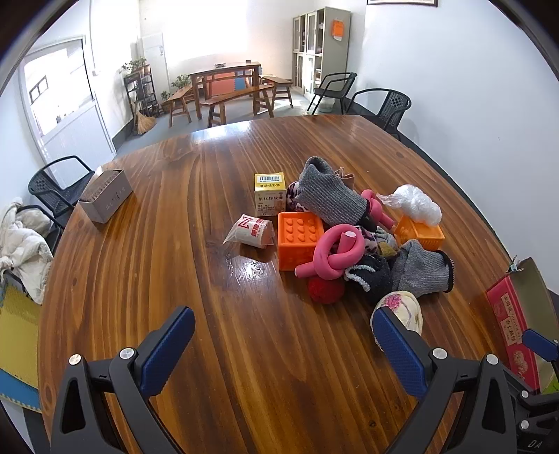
the depth at the surface at (x=171, y=253) (centimetres)?
roughly 27.9cm
Does the surface at (x=282, y=94) appear closer to the camera than the pink foam knot at (x=335, y=253) in this picture? Write 1 for yes and 0 for no.
0
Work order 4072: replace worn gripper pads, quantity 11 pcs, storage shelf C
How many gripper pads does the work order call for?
11 pcs
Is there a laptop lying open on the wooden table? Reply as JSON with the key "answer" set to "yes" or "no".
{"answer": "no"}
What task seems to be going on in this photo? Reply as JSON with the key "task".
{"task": "picking up or sorting assorted items piled on a table"}
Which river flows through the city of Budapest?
The Danube
distance from camera to the orange block at (x=299, y=239) (centimetres)?
roughly 23.5cm
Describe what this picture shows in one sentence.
Black robotic grippers reach over a large wooden table with a pile of colourful soft items and small boxes, in a bright room with chairs and another table in the background.
